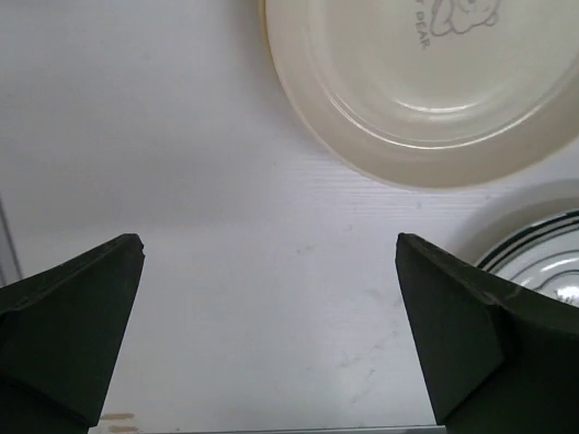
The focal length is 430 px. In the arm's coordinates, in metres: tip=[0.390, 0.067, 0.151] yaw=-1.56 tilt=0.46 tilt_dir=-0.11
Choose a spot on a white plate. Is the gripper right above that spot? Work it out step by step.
White plate: at (444, 55)
Where the gripper would land: (260, 134)
Offset right in the image ≈ 0.110 m
Offset up in the image ≈ 0.047 m
Image right, in the arm's axes = (cos(yaw), sin(yaw)) = (cos(-1.56), sin(-1.56)) = (0.011, -1.000)
Image up, in the arm's axes = (-sin(yaw), cos(yaw)) = (1.000, 0.011)
Move = offset right × image right + offset up × image up = 0.110 × (0.011, -1.000) + 0.047 × (1.000, 0.011) = (0.048, -0.109) m
Goal = tip + move = (0.390, 0.067) + (0.048, -0.109) = (0.438, -0.042) m
Length of the move = √(0.048² + (-0.109)²) = 0.119 m
Lined up (within 0.02 m)? 0.119 ≥ 0.02, so no
